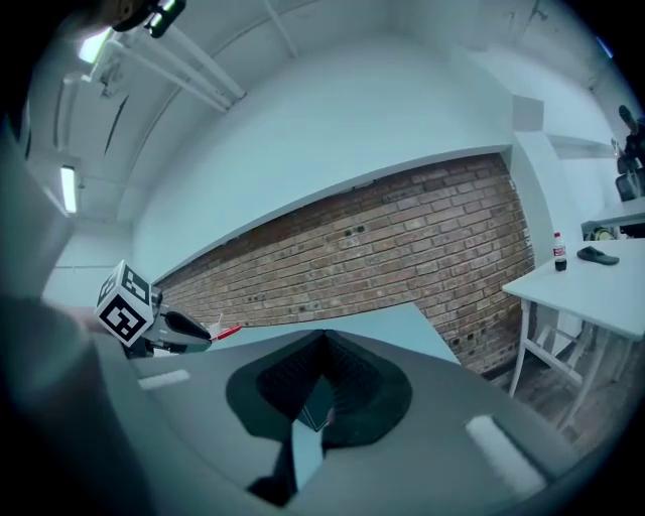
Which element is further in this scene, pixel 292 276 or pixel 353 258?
pixel 292 276

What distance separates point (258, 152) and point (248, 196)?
0.30 metres

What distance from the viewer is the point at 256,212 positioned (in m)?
0.81

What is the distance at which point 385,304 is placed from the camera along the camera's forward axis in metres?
0.73

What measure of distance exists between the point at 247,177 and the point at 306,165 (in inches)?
16.05

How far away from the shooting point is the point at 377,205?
2.423 feet

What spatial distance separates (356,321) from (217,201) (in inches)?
46.09

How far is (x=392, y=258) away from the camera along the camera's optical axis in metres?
0.72

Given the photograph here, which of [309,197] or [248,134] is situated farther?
[248,134]

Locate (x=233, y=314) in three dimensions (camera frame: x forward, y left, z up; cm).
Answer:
(103.9, 70.4, -44.9)

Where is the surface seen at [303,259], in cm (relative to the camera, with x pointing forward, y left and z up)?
(85.9, 11.6, -1.4)

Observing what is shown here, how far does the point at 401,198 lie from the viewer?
2.296ft

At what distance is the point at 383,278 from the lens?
732 mm

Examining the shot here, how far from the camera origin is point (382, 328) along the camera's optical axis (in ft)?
1.74

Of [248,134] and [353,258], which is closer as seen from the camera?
[353,258]

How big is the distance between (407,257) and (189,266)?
1834mm

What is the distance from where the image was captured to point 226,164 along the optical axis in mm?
899
